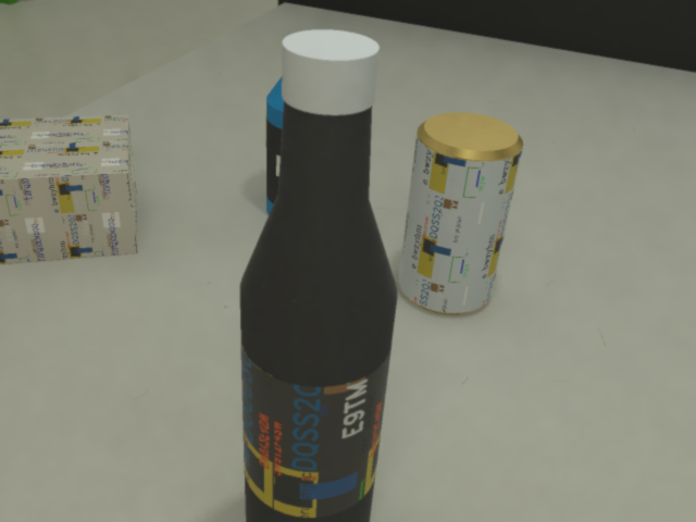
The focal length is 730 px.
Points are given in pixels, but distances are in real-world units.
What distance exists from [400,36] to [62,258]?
25.54 inches

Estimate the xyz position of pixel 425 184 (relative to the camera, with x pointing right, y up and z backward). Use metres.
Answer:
(0.048, 0.047, -0.449)

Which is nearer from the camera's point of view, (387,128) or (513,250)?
(513,250)

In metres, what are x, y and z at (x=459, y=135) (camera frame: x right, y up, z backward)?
(0.068, 0.076, -0.443)

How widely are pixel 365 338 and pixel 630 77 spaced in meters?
0.801

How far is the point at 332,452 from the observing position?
286 millimetres

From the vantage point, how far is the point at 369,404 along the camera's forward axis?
0.283m

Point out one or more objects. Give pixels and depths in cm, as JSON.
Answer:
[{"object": "bottle", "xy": [318, 298], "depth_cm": 24.9}, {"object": "can", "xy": [458, 210], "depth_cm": 44.5}]

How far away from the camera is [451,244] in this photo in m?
0.459

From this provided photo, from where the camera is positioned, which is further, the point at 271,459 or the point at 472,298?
the point at 472,298

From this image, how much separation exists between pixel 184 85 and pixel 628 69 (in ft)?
1.879

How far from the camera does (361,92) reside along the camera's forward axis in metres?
0.222

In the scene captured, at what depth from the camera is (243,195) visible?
61.4 cm

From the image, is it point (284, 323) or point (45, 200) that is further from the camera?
point (45, 200)

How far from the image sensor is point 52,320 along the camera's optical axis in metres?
0.464

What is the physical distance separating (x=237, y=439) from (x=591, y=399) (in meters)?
0.209

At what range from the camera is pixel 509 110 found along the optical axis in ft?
2.661

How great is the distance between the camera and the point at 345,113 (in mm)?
223
